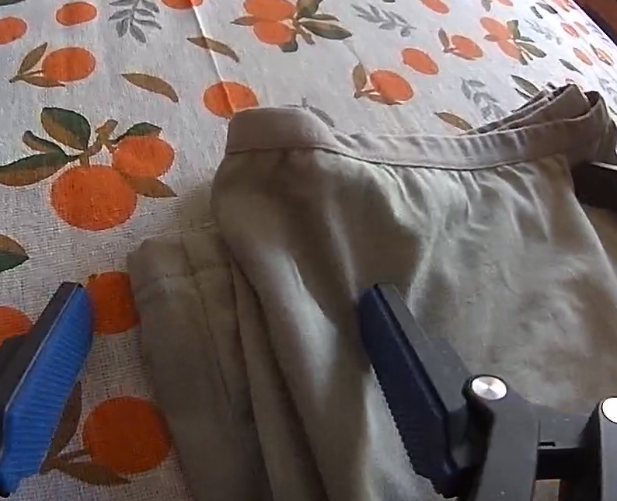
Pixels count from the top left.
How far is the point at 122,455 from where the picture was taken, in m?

That's 0.106 m.

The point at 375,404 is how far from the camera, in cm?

I'd estimate 11.2 cm.

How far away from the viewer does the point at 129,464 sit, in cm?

10.5 cm, roughly.

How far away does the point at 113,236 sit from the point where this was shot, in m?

Maybe 0.133 m.

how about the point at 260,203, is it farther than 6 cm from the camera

Yes.

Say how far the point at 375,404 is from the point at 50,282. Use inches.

Somewhere around 3.6 in.

